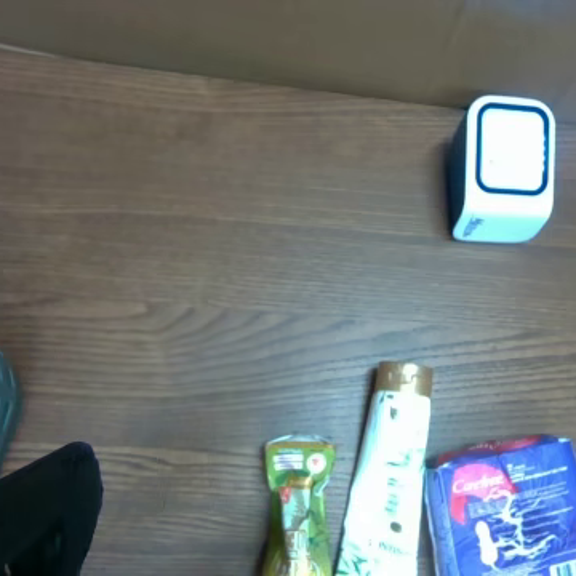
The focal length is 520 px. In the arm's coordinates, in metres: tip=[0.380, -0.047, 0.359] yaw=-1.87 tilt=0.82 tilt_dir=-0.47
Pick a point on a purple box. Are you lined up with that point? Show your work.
Purple box: at (512, 525)
Where the gripper would land if lowered straight down: (280, 474)
Gap right in the image ≈ 0.177 m
Gap up in the image ≈ -0.034 m
Image right, in the arm's axes = (cos(yaw), sin(yaw)) = (cos(-1.87), sin(-1.87)) = (-0.295, -0.956)
Image up, in the arm's axes = (-sin(yaw), cos(yaw)) = (0.956, -0.295)
Move = gap right · image right + gap up · image up = 0.177 · (-0.295, -0.956) + (-0.034) · (0.956, -0.295) = (-0.085, -0.159) m
Goal = tip + move = (0.380, -0.047) + (-0.085, -0.159) = (0.295, -0.206) m
Distance to move = √((-0.085)² + (-0.159)²) = 0.180 m
Lined up (within 0.02 m)? 0.180 ≥ 0.02, so no
